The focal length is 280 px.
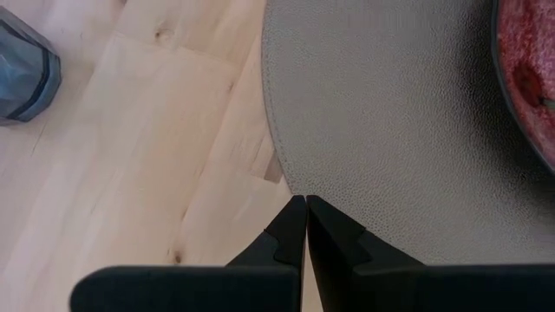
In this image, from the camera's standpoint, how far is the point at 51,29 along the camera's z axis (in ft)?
0.579

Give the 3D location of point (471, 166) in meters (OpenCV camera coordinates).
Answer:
(0.106, 0.005, 0.154)

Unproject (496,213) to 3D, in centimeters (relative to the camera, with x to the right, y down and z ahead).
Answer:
(11.8, 3.0, 15.1)

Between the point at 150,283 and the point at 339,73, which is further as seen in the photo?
the point at 339,73

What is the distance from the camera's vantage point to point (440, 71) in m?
0.162

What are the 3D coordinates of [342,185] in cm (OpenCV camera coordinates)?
(3.5, 1.5, 15.6)

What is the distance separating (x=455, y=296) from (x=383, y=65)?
0.498 feet

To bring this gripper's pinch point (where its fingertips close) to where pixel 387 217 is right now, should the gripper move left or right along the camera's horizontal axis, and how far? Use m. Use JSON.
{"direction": "right", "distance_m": 0.049}

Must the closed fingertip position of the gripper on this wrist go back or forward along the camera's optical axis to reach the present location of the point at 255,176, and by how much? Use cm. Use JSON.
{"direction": "forward", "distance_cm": 5.0}

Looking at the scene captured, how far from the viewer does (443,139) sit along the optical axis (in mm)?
157

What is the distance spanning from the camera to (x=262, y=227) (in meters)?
0.156

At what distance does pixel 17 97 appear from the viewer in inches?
6.11

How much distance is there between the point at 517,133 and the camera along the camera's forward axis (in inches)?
6.10

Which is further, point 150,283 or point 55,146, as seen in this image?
point 55,146

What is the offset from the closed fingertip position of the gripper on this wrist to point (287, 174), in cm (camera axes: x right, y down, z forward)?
(-0.6, -1.0, 4.9)

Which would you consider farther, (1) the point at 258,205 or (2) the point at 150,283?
(1) the point at 258,205

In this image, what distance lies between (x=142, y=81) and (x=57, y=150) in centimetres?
6.6

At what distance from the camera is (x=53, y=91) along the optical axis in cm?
16.9

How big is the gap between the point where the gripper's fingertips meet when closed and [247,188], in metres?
0.057

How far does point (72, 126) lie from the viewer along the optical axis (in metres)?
0.168

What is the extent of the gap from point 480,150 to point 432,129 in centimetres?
2.9

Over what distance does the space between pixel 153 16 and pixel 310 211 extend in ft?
0.529

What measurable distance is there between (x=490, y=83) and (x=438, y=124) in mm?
39

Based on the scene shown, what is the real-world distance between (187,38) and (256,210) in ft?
0.368

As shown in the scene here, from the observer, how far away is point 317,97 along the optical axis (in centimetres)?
16.3
